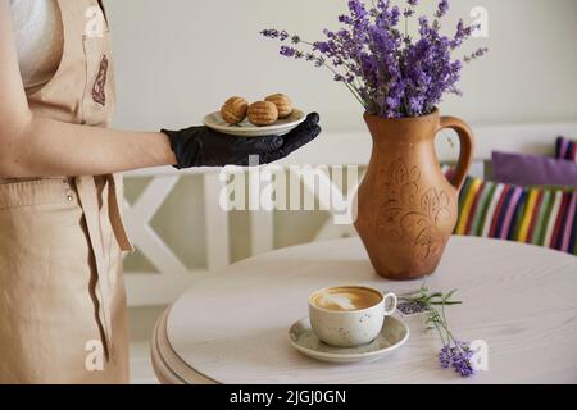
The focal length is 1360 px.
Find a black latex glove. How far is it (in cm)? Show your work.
Position in the image: (236, 146)
Edges: (173, 150), (319, 132)
Apparent size = sqrt((319 - 173)**2 + (150 - 132)**2) = 147 px
Physical size ~ 20.3 cm
Distance = focal length * physical size / apparent size = 1360 * 20.3 / 147 = 187.8 cm
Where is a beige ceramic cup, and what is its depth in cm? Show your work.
Position in the image: (349, 314)
Edges: (310, 319), (395, 309)
Apparent size = sqrt((395 - 310)**2 + (319 - 309)**2) = 86 px
Physical size ~ 10.8 cm
Distance = focal length * physical size / apparent size = 1360 * 10.8 / 86 = 170.8 cm
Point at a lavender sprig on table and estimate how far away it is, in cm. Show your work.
Position in the image: (440, 323)
Edges: (421, 287), (468, 376)
Apparent size = sqrt((468 - 421)**2 + (376 - 287)**2) = 101 px
Physical size ~ 12.9 cm
Distance = focal length * physical size / apparent size = 1360 * 12.9 / 101 = 173.7 cm
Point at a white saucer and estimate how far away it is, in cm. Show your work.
Position in the image: (349, 354)
Edges: (291, 344), (405, 341)
Apparent size = sqrt((405 - 291)**2 + (344 - 341)**2) = 114 px
Physical size ~ 14.6 cm
Distance = focal length * physical size / apparent size = 1360 * 14.6 / 114 = 174.2 cm
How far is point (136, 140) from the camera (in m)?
1.857
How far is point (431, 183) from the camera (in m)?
1.940
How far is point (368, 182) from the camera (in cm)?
196.3
